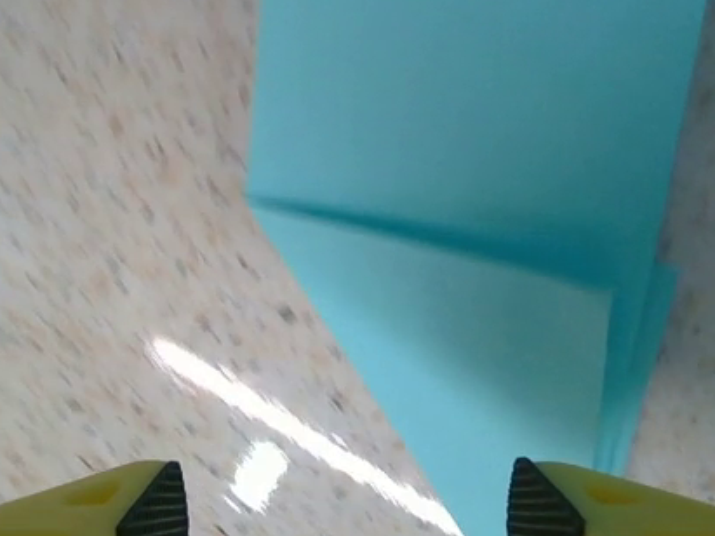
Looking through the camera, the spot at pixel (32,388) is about 19.3 cm away.
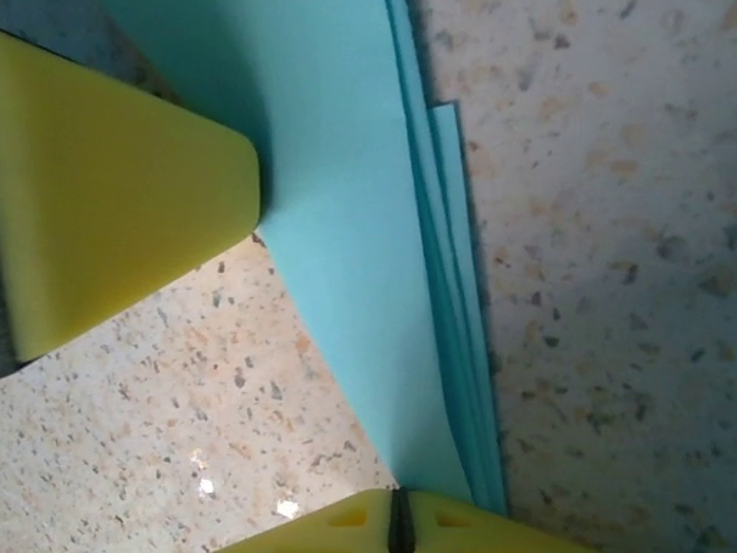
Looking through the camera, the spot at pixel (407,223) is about 7.6 cm away.
